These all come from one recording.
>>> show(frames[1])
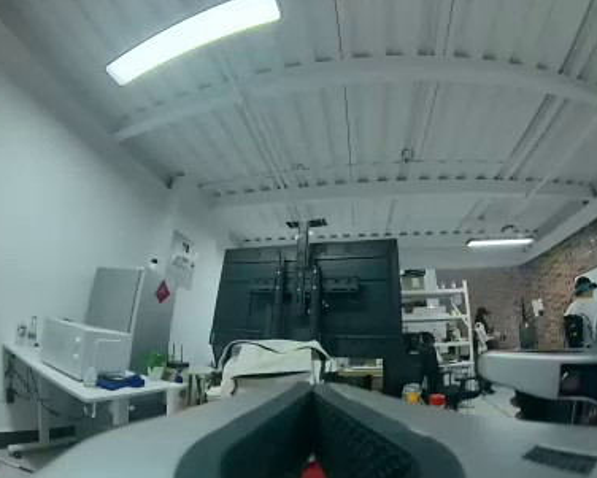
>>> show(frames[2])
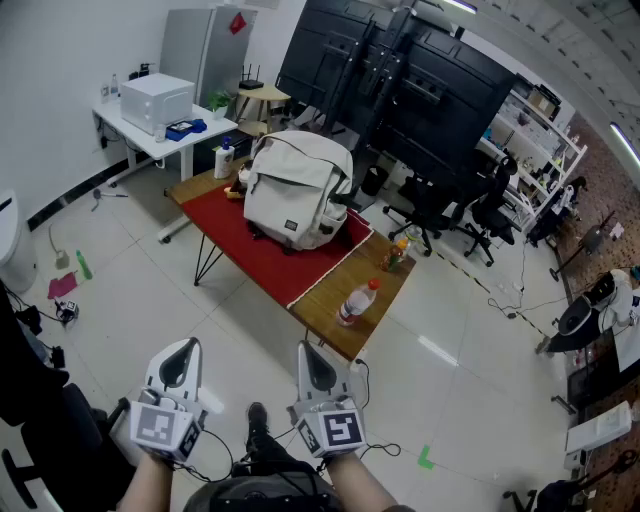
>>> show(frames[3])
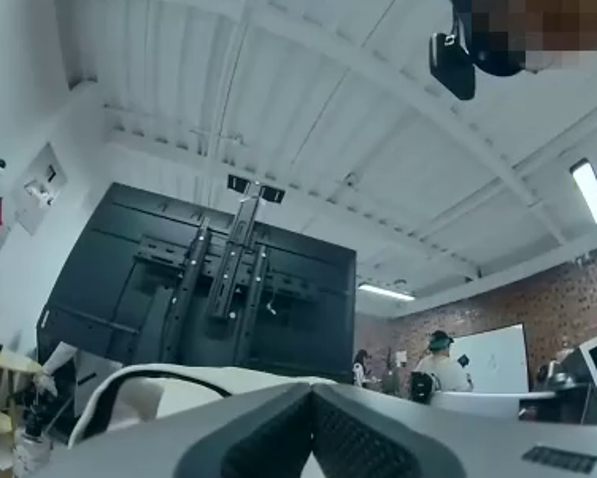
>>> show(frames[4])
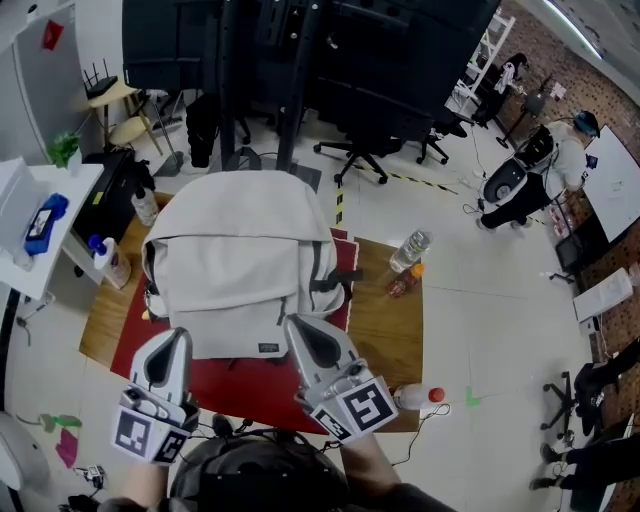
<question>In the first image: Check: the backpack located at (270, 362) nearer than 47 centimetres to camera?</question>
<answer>no</answer>
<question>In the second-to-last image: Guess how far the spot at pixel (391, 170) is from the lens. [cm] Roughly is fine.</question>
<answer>235 centimetres</answer>
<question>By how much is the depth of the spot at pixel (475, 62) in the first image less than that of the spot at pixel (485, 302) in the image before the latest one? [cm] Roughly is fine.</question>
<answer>193 centimetres</answer>
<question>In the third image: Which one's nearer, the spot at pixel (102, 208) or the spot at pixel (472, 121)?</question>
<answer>the spot at pixel (102, 208)</answer>
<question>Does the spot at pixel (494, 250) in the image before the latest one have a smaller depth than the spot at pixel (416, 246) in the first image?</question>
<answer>yes</answer>
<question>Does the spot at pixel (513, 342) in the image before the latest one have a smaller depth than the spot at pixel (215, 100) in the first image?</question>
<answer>no</answer>
